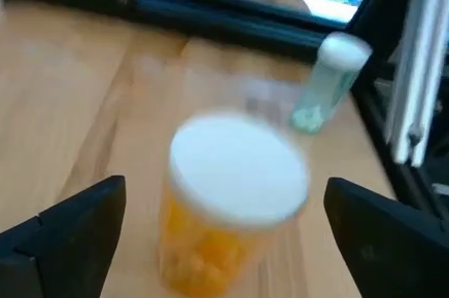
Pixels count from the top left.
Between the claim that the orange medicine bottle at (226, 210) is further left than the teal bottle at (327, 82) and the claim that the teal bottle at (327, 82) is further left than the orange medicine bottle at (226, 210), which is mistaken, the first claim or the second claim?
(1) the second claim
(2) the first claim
1
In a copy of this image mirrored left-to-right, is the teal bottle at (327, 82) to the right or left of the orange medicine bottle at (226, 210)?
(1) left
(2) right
1
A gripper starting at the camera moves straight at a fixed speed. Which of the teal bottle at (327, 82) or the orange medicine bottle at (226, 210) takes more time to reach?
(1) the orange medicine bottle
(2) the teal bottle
2
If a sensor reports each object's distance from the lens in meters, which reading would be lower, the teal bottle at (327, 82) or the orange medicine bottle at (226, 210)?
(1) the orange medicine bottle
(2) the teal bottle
1
